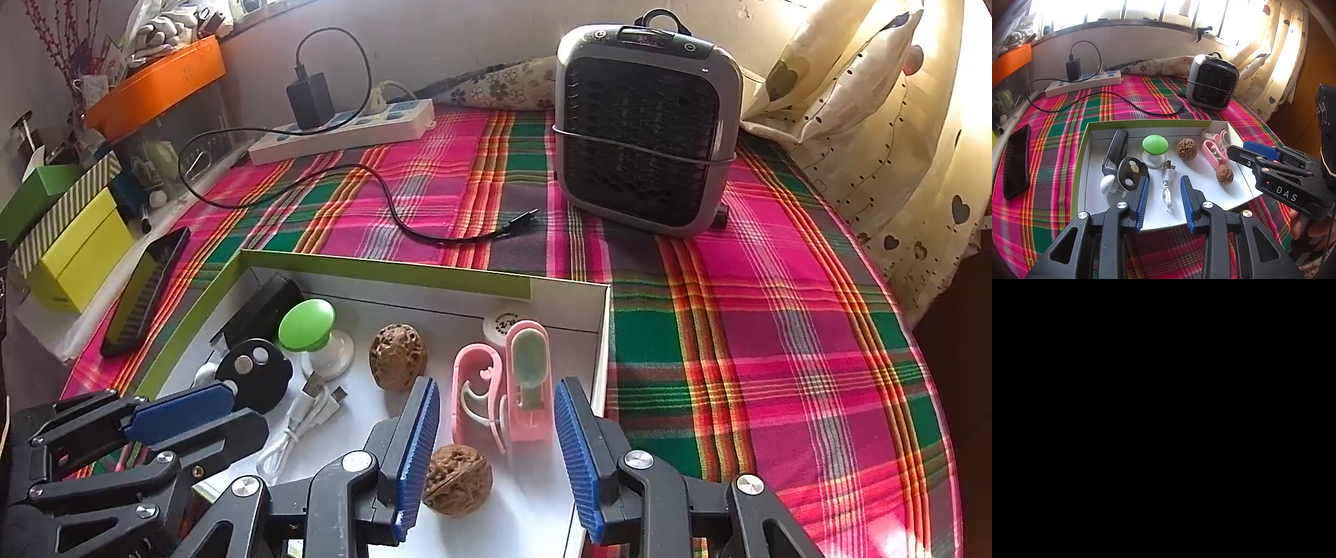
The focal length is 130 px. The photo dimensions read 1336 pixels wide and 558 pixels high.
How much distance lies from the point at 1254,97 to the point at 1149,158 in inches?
28.87

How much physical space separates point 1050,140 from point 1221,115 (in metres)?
0.38

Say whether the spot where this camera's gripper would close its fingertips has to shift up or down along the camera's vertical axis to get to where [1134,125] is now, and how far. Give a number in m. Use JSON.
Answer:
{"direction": "up", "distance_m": 0.065}

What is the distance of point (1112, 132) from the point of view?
19.0 centimetres

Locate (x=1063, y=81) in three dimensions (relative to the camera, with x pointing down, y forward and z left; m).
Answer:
(-0.204, 0.292, 0.315)

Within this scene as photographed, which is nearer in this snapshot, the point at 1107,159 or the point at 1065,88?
the point at 1107,159

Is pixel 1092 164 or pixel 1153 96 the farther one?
pixel 1153 96

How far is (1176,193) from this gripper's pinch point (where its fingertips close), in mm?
40

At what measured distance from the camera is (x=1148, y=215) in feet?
0.44

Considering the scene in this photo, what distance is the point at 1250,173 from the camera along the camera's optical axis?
0.18 m

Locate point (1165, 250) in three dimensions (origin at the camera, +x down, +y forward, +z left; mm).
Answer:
(112, 109, -2)

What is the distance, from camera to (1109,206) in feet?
0.43

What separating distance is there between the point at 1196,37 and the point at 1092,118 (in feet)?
1.68

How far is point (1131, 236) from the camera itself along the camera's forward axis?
4.54 inches

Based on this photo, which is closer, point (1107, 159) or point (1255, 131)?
point (1107, 159)

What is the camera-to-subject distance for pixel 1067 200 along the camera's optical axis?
4.82 inches

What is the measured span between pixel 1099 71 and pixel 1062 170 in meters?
0.32

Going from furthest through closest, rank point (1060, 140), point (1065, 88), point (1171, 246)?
point (1065, 88)
point (1060, 140)
point (1171, 246)

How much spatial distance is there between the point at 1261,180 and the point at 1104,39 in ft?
1.79

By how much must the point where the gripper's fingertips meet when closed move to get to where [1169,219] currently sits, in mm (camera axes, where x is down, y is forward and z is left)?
(48, 3, -6)

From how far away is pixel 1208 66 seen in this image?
0.24 m

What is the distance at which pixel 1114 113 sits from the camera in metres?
0.24

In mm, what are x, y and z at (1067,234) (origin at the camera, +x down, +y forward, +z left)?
(50, 46, 54)

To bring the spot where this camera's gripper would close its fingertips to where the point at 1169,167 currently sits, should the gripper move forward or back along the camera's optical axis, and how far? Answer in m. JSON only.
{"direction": "forward", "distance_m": 0.035}

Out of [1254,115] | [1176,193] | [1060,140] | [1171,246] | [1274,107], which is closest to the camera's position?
[1171,246]

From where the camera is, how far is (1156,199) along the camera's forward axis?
0.15 meters

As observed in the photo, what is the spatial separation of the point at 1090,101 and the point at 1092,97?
0.072 ft
